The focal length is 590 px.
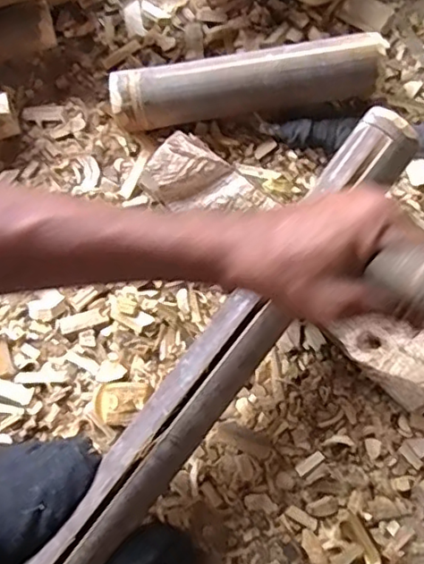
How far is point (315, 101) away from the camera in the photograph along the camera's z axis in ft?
1.894

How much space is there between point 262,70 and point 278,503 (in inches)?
15.97

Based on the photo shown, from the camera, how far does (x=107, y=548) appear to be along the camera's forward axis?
0.487 meters

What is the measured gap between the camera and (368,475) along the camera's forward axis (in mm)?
553

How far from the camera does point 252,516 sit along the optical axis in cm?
55.4

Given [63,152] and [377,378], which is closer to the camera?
[377,378]

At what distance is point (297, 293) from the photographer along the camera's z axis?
318 mm

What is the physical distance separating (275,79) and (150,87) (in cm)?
12.1

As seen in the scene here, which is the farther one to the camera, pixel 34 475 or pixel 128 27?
pixel 128 27

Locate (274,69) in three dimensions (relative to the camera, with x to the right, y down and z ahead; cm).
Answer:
(6.0, -20.7, 55.1)

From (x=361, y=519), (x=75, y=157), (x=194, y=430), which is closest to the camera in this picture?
(x=194, y=430)

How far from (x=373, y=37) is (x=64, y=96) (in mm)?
322

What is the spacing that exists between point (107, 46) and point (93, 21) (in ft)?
0.116

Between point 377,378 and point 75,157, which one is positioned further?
point 75,157

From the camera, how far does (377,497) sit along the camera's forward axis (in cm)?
55.1

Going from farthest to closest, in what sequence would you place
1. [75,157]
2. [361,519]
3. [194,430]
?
[75,157] → [361,519] → [194,430]

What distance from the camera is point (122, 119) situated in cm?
56.5

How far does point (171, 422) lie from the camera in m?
0.484

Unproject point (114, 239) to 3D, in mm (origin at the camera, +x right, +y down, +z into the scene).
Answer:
(-53, -24, 317)

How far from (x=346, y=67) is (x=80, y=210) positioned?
1.149 ft

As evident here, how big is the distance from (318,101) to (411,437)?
1.100ft

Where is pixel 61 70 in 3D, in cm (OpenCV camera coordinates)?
(-16.1, -22.9, 61.7)

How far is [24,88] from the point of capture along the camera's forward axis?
60.8 centimetres
